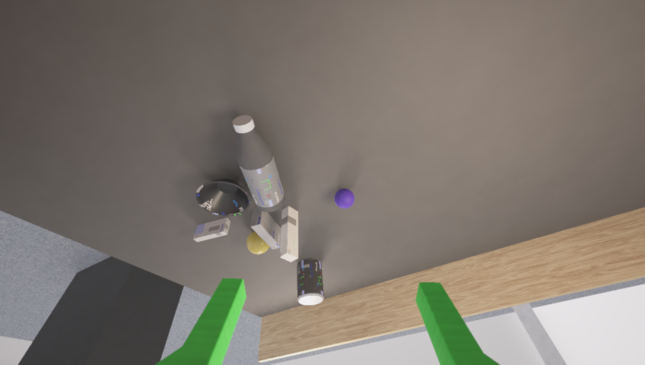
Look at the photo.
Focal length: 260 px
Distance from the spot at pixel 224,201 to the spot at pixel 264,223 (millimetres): 95
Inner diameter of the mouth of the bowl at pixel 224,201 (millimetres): 94
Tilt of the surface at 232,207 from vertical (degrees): 37
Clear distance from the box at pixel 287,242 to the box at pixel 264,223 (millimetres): 34
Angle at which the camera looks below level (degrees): 45
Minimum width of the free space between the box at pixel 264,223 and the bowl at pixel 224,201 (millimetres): 35
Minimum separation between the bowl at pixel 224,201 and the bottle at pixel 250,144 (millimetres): 5
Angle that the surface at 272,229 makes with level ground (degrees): 90
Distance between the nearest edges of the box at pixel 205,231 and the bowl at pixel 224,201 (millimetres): 56
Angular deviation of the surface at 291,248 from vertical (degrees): 0
